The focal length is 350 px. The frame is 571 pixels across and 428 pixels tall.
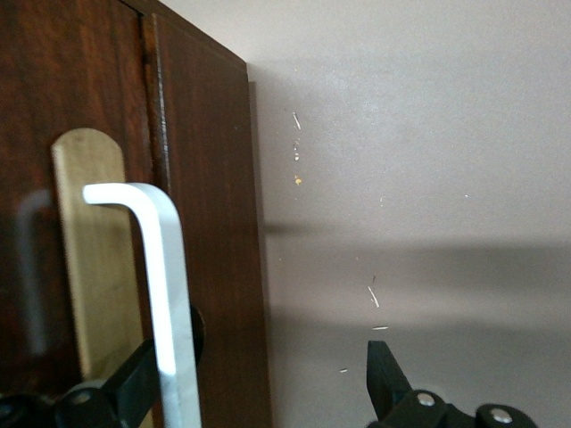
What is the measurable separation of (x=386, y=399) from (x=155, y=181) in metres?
0.134

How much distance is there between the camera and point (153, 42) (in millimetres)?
160

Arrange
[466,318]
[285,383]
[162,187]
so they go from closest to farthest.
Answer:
1. [162,187]
2. [466,318]
3. [285,383]

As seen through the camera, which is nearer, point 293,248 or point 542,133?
point 542,133

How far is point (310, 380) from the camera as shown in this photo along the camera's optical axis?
0.280 m

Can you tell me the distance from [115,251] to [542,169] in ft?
0.791

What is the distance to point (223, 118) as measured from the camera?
0.723ft

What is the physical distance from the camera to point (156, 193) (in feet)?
0.411

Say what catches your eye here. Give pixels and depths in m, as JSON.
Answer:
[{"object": "white bar handle", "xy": [165, 294], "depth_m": 0.120}]

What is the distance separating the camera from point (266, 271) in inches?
11.06

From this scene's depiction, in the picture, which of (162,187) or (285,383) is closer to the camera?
(162,187)

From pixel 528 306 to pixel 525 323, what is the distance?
0.038 feet

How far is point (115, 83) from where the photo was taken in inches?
5.62

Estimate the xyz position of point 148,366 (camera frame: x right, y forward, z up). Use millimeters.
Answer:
(-55, 135, -58)

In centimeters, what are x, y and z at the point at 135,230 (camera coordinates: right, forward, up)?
(-6.5, 14.6, -0.5)

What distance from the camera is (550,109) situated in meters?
0.207

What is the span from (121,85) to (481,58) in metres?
0.209

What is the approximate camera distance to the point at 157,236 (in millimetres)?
119
